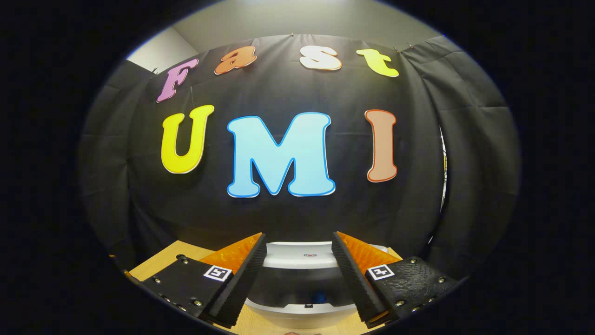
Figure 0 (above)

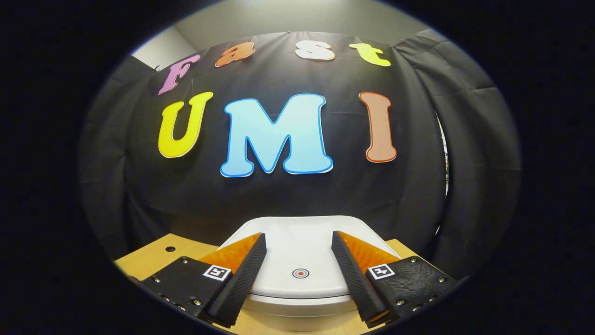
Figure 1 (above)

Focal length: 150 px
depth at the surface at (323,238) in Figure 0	19 in
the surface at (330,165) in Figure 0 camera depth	18 in
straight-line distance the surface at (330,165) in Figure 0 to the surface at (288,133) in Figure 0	7 in
